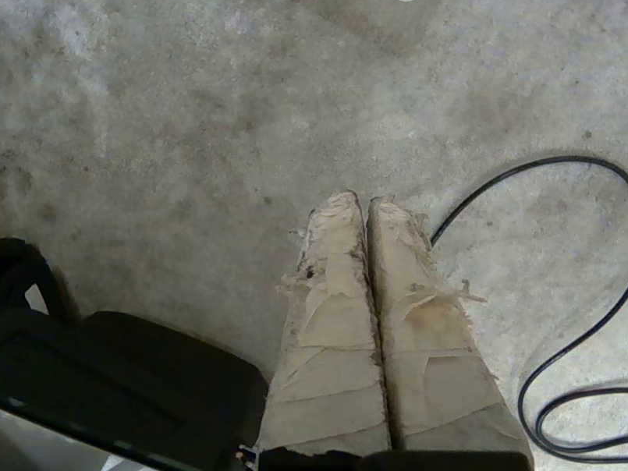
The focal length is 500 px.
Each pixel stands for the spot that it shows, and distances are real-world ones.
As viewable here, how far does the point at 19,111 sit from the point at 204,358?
28.9cm

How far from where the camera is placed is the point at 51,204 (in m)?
0.495

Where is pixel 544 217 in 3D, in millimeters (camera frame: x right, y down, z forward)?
(224, -17, 486)

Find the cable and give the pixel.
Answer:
[627, 293]

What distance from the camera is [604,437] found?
1.944 feet

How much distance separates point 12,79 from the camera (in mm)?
450

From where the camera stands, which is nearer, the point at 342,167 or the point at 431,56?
the point at 431,56

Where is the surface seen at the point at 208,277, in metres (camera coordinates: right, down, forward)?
(-0.109, 0.043, 0.522)

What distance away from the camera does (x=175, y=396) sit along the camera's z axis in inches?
14.36

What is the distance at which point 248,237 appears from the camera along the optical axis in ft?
1.651

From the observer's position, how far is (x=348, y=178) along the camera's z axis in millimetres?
476

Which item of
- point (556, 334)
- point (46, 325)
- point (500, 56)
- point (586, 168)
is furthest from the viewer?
point (556, 334)

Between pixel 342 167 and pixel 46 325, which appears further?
pixel 342 167

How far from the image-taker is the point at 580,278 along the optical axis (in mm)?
510

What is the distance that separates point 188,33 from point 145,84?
59mm

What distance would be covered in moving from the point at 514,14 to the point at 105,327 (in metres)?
0.473

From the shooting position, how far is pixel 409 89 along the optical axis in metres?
0.443

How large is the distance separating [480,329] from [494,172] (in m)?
0.174
